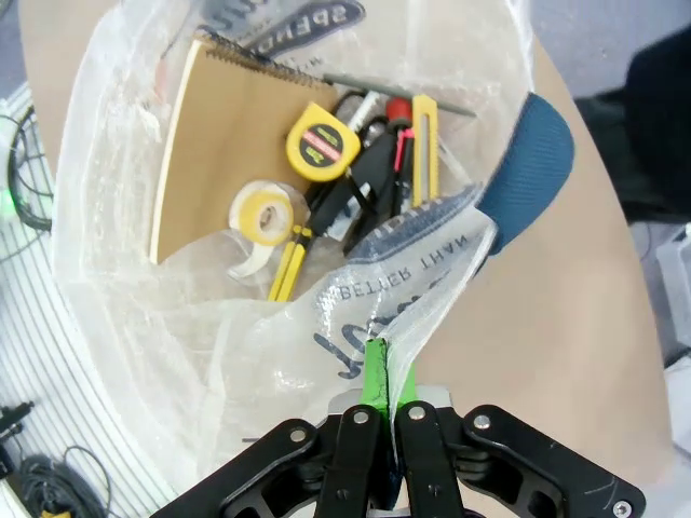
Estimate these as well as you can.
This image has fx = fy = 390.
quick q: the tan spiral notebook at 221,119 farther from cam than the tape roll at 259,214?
no
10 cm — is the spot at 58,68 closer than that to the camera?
no
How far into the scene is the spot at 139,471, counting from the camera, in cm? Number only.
55.3
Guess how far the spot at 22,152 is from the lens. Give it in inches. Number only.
19.7
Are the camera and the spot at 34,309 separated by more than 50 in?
no
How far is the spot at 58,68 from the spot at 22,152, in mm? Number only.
249
